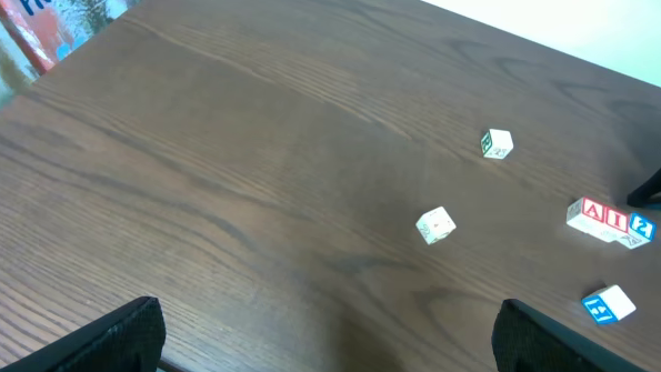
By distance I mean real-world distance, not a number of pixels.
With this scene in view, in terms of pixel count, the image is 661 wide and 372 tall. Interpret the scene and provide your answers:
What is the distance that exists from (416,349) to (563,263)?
0.228 meters

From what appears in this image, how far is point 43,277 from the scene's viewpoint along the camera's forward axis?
36.6cm

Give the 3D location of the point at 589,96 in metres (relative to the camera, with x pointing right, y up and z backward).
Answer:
(0.445, 0.155, -0.620)

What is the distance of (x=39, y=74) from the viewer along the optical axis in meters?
0.759

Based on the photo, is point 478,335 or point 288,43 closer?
point 478,335

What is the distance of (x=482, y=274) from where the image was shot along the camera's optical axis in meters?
0.430

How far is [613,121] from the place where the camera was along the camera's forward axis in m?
0.595

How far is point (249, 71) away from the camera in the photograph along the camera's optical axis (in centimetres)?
55.4

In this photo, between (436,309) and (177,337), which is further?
(436,309)

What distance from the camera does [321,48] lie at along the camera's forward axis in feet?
1.973

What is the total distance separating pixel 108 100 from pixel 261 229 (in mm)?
290

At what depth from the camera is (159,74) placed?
52.8cm

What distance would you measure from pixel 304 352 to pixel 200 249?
0.526ft

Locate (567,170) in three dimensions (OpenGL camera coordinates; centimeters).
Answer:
(34.8, 2.3, -53.0)

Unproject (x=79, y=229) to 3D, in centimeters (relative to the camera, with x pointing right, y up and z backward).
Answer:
(-28.1, -4.9, -39.7)

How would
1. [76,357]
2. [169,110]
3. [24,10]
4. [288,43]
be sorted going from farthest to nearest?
[24,10] → [288,43] → [169,110] → [76,357]

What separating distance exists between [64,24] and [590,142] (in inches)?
40.74

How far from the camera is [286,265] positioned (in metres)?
0.407

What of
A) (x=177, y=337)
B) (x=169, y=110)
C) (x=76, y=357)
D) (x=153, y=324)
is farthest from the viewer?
(x=169, y=110)

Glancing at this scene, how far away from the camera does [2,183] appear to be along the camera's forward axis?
0.412 meters

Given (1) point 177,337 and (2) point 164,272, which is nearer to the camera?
(1) point 177,337

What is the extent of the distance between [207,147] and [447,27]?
1.623ft

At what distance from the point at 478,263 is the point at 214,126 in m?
0.385
